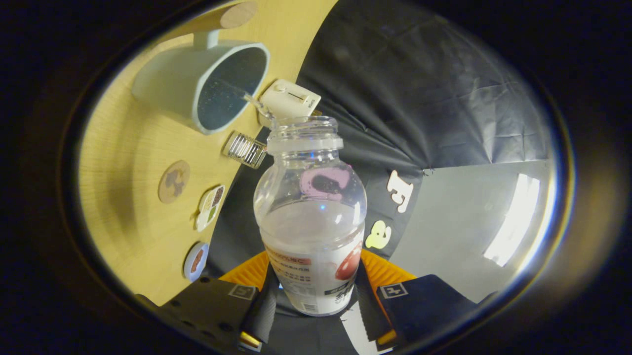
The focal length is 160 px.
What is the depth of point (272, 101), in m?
0.363
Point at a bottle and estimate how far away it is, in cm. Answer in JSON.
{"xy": [310, 195], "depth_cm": 7.8}
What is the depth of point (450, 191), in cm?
138.5
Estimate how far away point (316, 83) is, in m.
0.713
